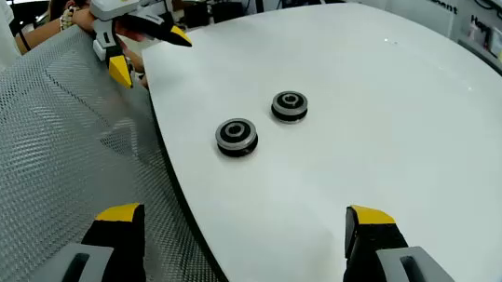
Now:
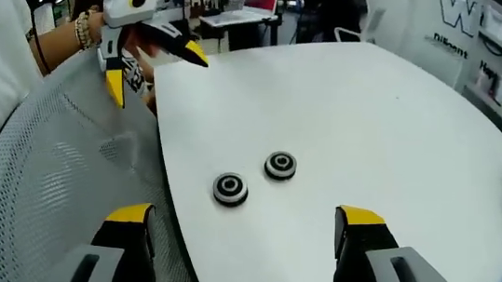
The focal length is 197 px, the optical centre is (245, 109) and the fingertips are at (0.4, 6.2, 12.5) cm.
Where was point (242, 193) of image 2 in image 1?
[250, 138]
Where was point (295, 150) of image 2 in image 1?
[302, 91]
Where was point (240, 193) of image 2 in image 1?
[248, 138]
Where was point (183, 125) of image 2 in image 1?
[176, 89]
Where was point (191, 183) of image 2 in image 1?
[191, 138]
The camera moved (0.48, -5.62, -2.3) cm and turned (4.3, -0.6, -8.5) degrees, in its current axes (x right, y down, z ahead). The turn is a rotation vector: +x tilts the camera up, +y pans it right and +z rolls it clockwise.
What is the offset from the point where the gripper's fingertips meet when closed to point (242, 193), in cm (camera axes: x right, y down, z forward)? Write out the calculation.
In image 1: (250, 138)
Lens distortion: too large to triangulate
Depth ≈ 21.7 cm
Right of the camera ≈ -0.4 cm
Down from the camera ≈ 9.8 cm
From the fingertips = (right, down, depth) − fingertips = (-0.4, 9.8, 21.7) − (0.4, 6.2, 12.5) = (-0.8, 3.6, 9.2) cm
Between the fingers? no
